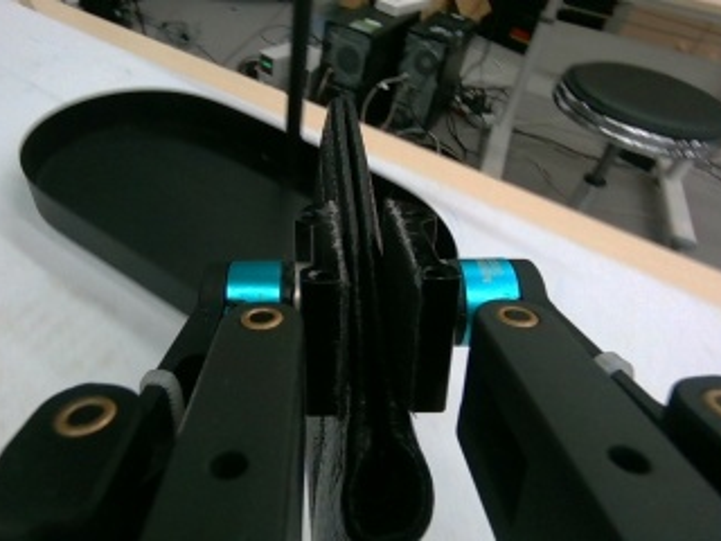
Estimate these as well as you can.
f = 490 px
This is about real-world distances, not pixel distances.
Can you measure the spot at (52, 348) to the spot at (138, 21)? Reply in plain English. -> roughly 228 centimeters
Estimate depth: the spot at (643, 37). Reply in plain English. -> It's 179 centimeters away.
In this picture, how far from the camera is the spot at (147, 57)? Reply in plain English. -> Estimated at 46 centimeters.
